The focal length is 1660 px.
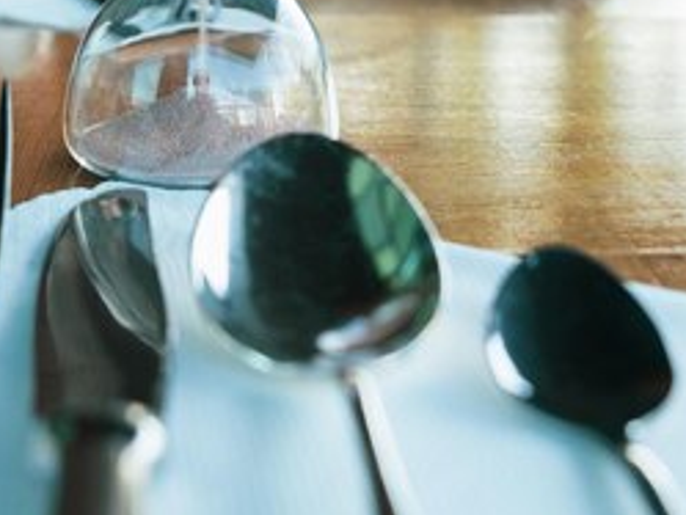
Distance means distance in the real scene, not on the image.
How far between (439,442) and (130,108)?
200 mm

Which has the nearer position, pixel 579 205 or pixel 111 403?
pixel 111 403

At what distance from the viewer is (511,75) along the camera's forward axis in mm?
613

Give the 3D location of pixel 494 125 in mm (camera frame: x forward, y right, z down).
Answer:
(531, 48, -42)

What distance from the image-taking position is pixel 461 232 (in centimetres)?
41

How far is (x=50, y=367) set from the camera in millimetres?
279

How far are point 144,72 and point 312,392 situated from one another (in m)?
0.19

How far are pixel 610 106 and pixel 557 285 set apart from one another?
0.25 m

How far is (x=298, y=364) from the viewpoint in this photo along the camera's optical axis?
11.9 inches

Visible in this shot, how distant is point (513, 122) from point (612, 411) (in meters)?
0.26

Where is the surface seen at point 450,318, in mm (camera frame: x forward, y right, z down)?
(337, 21, 12)

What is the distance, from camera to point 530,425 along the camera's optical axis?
0.29m

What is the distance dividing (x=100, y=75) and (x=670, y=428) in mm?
226

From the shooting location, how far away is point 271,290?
0.32 meters

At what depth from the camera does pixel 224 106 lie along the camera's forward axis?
0.45m

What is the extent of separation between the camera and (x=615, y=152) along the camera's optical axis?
50cm

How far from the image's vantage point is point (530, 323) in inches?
12.4

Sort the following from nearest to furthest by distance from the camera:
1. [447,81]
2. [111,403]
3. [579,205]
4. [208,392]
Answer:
1. [111,403]
2. [208,392]
3. [579,205]
4. [447,81]

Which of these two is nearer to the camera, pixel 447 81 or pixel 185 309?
pixel 185 309

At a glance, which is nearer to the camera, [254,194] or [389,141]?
[254,194]

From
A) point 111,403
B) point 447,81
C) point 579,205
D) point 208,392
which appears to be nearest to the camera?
point 111,403

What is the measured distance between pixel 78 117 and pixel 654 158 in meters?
0.17

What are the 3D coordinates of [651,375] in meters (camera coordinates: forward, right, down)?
(0.30, 0.05, 0.02)
